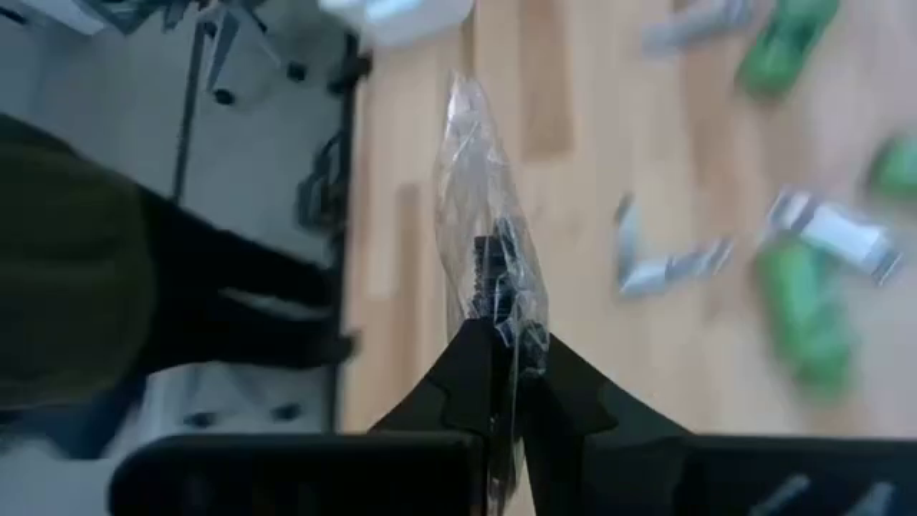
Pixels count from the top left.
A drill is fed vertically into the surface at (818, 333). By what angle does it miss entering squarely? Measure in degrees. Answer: Roughly 2°.
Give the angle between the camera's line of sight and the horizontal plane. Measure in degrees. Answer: Roughly 63°.
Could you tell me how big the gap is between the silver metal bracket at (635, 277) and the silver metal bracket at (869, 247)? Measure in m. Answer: Roughly 0.024 m.
